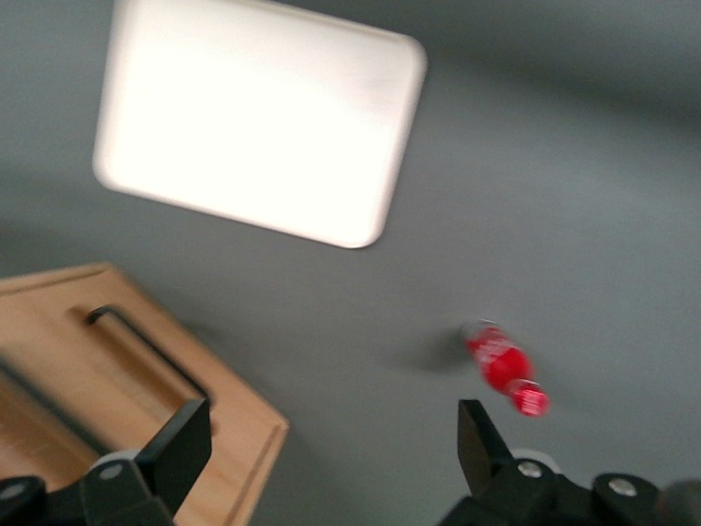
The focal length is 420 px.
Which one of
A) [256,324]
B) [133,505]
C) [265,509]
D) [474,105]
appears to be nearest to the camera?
[133,505]

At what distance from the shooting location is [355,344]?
589mm

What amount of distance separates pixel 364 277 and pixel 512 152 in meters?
0.251

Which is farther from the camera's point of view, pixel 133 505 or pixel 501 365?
pixel 501 365

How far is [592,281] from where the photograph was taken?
0.558 m

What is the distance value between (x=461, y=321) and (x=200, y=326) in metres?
0.365

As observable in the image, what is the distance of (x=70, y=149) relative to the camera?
567mm

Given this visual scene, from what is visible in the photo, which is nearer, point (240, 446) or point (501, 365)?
point (501, 365)

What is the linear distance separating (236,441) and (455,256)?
1.173 ft

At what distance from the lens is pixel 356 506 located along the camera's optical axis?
0.624 metres

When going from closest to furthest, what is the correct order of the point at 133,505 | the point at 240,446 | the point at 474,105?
1. the point at 133,505
2. the point at 240,446
3. the point at 474,105

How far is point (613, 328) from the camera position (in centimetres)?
56.5

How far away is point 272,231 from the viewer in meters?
0.572

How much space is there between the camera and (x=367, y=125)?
0.543m

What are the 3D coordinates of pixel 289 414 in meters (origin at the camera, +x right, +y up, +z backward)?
(-0.095, -0.219, -0.611)

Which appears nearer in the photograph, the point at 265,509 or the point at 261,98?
the point at 261,98

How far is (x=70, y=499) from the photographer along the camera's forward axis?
97 mm

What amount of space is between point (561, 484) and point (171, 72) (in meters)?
0.611

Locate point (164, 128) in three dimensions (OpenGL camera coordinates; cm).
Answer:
(-25.2, 17.9, -55.5)

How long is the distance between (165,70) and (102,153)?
0.141 meters

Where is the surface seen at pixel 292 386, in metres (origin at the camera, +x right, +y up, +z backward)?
(-0.089, -0.175, -0.603)

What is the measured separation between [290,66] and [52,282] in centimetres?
38.9

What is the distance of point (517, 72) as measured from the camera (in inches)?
20.73
